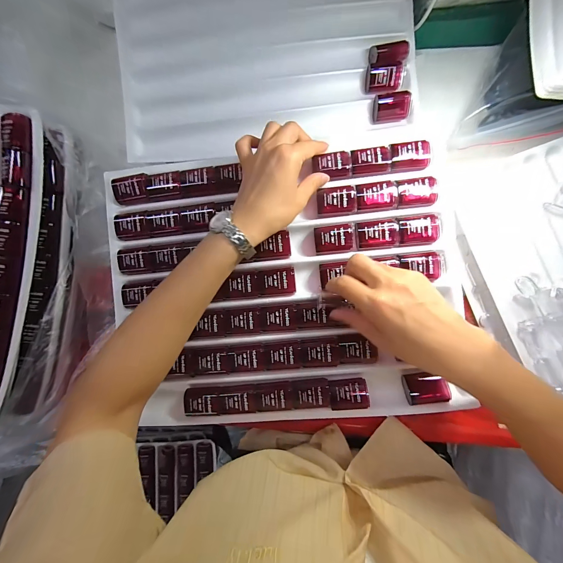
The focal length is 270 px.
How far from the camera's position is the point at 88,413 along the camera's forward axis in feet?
0.710

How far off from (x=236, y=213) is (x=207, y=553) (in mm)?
262

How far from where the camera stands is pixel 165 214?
1.022 feet

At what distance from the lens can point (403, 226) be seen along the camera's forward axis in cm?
28.9

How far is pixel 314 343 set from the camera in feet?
1.001

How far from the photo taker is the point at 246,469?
26.1 cm

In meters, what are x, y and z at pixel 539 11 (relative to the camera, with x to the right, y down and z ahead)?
(0.253, -0.264, 0.265)

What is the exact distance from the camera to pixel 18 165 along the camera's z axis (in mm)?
311

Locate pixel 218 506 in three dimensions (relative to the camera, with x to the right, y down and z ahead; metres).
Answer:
(-0.052, 0.187, 0.224)

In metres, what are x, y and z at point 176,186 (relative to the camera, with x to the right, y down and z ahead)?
(-0.123, -0.111, 0.315)

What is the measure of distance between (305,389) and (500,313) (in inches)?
10.00

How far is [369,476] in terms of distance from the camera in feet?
0.947

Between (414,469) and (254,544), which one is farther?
(414,469)

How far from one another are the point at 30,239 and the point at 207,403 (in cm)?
28.4

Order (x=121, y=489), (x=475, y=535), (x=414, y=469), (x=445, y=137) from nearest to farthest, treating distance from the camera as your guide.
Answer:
1. (x=121, y=489)
2. (x=475, y=535)
3. (x=414, y=469)
4. (x=445, y=137)

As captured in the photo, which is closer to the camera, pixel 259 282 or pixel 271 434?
pixel 259 282

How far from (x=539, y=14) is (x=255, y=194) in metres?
0.332

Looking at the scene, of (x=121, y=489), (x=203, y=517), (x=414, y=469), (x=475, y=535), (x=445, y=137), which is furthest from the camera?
(x=445, y=137)

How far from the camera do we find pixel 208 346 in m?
0.299

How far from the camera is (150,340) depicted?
248 mm

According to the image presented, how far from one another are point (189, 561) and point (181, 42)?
1.934ft

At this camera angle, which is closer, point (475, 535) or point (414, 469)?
point (475, 535)

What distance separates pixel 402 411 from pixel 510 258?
0.232m
